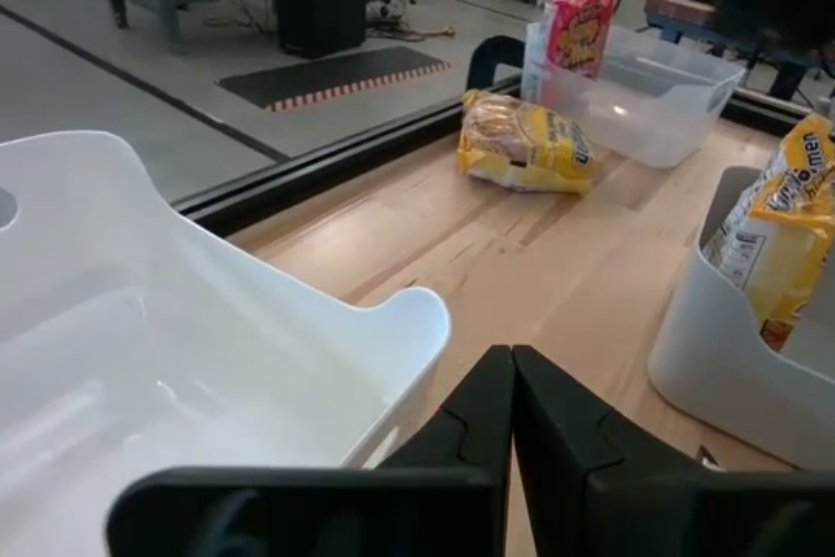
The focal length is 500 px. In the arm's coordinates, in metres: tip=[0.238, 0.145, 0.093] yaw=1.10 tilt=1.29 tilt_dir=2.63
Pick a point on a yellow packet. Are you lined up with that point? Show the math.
Yellow packet: pixel (523, 149)
Spot straight below the gripper: below the picture
Gap right in the picture ≈ 0.040 m
Gap up in the picture ≈ 0.293 m
Picture right, in the arm's axes = (cos(yaw), sin(yaw)) = (cos(1.10), sin(1.10)) = (0.454, 0.891)
Picture up, in the arm's axes = (-sin(yaw), cos(yaw)) = (-0.891, 0.454)
Move = gap right · picture right + gap up · picture up = 0.040 · (0.454, 0.891) + 0.293 · (-0.891, 0.454) = (-0.243, 0.169) m
Goal = tip + move = (0.238, 0.145) + (-0.243, 0.169) = (-0.005, 0.314) m
Distance to move = √((-0.243)² + 0.169²) = 0.296 m
Lined up (within 0.02 m)? 0.296 ≥ 0.02, so no
